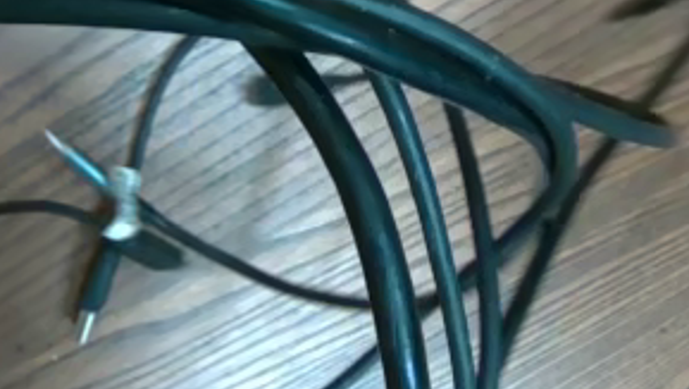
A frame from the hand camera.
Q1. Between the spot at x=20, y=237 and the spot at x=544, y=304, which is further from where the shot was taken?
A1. spot at x=544, y=304

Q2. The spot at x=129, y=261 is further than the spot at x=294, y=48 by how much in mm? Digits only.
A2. 215

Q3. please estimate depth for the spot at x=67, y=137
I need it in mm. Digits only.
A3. 292

